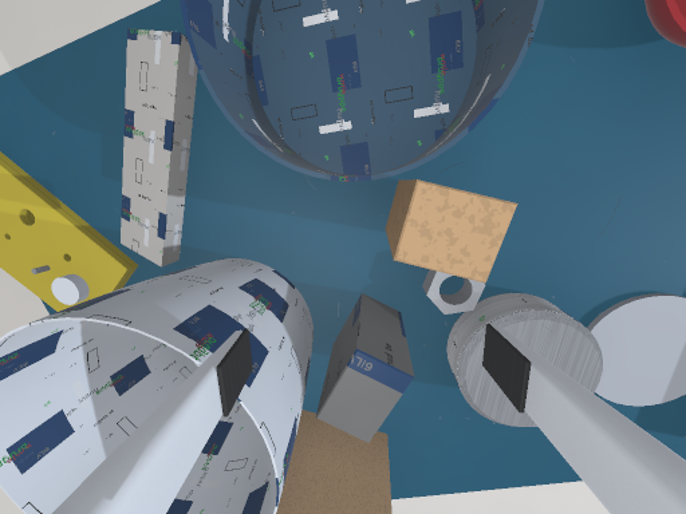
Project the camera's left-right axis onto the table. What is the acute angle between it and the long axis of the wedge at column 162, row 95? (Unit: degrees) 75 degrees
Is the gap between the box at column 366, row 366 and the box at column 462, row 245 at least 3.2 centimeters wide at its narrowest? Yes
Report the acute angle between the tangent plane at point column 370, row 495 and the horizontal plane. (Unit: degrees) 90 degrees
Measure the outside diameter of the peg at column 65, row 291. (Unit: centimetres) 2.2 centimeters
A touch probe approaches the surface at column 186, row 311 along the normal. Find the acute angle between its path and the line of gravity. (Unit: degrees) 87 degrees
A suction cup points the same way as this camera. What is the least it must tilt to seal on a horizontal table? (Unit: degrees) 16 degrees
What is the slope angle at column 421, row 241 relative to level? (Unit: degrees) 0 degrees
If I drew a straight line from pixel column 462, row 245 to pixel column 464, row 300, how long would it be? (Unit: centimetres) 8.7 centimeters
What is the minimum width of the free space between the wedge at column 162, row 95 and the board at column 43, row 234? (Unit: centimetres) 0.5 centimeters
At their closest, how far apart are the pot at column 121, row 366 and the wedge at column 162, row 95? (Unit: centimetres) 1.1 centimeters
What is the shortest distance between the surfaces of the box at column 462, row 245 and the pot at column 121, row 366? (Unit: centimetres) 7.1 centimeters
